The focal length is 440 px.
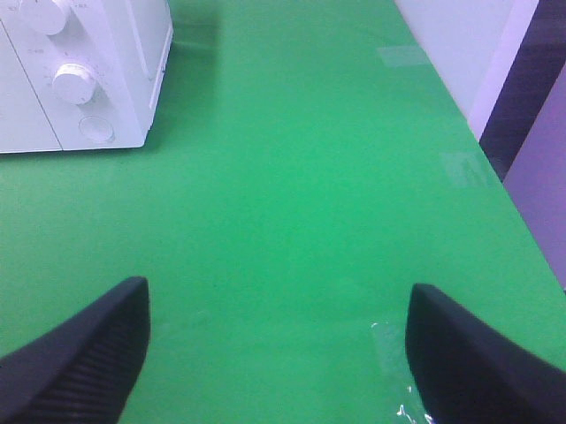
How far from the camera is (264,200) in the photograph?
481 mm

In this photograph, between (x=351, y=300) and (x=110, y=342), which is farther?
(x=351, y=300)

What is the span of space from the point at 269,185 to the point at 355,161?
0.110m

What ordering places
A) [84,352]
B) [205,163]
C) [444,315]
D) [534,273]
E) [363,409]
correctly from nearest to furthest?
[84,352] → [444,315] → [363,409] → [534,273] → [205,163]

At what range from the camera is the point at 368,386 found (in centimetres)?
35.0

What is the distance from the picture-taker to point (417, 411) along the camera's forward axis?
1.108 ft

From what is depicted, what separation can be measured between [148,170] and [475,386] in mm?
473

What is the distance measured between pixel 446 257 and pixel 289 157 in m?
0.207

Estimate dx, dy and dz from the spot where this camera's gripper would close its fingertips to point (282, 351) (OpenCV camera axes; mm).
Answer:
(-1, 99, 249)

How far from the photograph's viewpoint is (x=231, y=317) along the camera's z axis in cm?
38.9

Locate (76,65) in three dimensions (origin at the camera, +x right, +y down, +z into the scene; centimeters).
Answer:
(-19.9, -12.5, 43.0)

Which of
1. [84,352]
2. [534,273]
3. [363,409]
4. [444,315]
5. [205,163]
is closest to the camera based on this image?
[84,352]

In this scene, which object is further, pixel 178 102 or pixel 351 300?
pixel 178 102

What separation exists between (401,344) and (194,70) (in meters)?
0.481

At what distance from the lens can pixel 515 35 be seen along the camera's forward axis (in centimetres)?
50.4

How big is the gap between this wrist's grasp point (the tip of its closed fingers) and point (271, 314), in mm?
281

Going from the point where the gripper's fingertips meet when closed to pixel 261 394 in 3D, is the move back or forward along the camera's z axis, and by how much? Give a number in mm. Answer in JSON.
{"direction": "forward", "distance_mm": 226}

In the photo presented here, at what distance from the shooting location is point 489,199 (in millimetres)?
483

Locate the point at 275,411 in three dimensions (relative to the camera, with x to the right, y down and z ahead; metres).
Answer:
(-0.006, 0.164, 0.339)

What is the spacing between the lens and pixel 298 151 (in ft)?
1.754

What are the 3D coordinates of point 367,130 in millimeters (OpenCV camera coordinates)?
(107, -83, 563)

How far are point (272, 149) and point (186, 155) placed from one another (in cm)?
10.4

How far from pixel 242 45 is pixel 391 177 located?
0.353 meters

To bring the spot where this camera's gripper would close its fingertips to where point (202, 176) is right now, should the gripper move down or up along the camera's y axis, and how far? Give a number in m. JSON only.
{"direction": "up", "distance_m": 0.053}

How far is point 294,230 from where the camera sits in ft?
1.486

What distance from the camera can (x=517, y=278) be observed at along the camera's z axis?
415 millimetres

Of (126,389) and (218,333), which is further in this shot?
(218,333)
